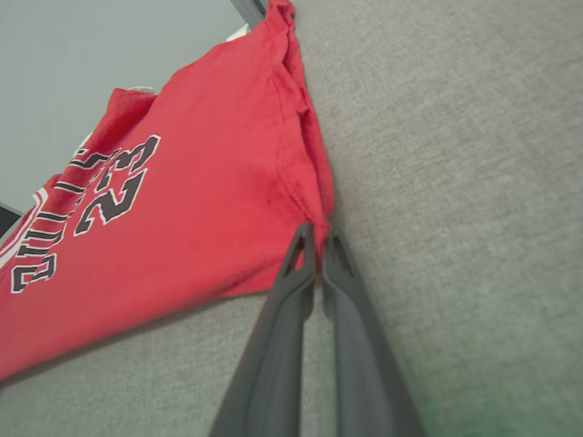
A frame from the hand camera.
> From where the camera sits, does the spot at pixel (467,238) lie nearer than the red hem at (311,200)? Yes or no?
Yes
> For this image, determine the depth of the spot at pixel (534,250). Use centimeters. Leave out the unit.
7.6
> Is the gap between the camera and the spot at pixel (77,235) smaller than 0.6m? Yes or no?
Yes
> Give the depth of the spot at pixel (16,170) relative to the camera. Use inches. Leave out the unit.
35.3
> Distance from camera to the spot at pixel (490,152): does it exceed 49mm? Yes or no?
Yes
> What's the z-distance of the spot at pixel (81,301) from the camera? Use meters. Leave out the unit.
0.187
